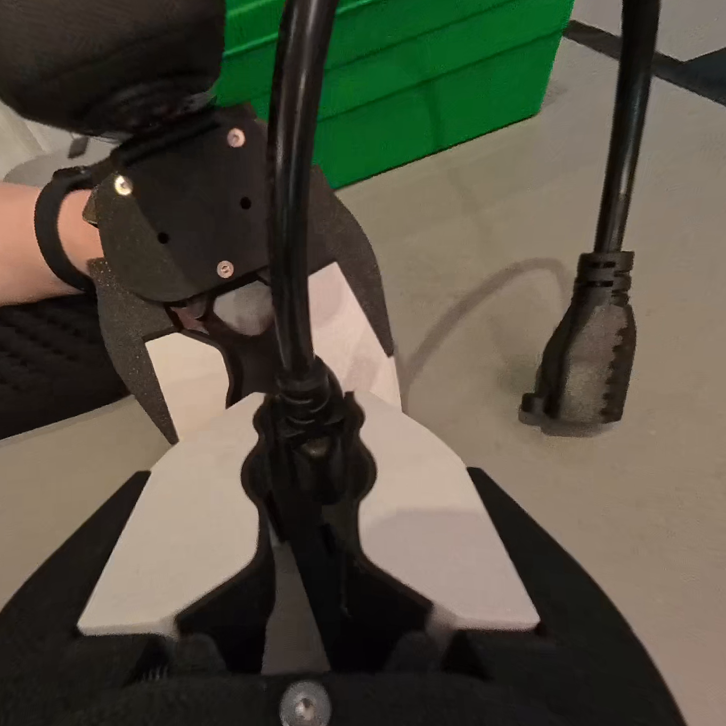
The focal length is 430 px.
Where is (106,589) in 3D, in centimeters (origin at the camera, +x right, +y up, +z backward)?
(-4.1, -3.6, -5.9)

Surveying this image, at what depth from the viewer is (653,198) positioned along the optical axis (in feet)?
0.917

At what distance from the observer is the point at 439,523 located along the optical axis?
0.079 metres

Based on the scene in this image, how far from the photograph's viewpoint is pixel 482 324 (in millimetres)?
233

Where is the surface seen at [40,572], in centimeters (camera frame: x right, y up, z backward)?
(-5.3, -3.5, -6.1)

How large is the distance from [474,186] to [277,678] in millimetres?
319

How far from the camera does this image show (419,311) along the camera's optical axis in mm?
245

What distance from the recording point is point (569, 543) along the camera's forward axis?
0.159 metres

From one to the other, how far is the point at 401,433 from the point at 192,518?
0.052 m

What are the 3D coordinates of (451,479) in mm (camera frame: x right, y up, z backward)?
(18, -25, -90)

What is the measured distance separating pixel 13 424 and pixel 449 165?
332 millimetres

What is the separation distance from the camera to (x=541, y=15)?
306mm

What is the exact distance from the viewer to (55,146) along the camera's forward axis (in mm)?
2091

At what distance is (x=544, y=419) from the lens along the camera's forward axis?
19.4 centimetres

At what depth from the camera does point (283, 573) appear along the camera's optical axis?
0.160 m
